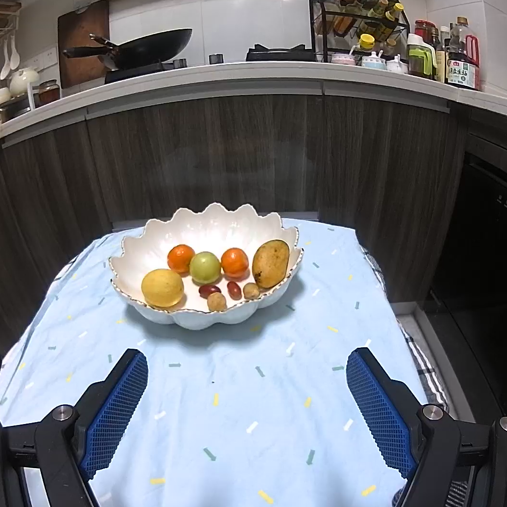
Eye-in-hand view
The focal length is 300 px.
Q: Which side of centre would the frying pan at (158, 47) appear on in a copy of this photo wrongly mirrored left-to-right twice, left or right?
A: left
Q: If I push the frying pan at (158, 47) from its left side, will it move away from the centre or toward the centre of the photo?
A: toward the centre
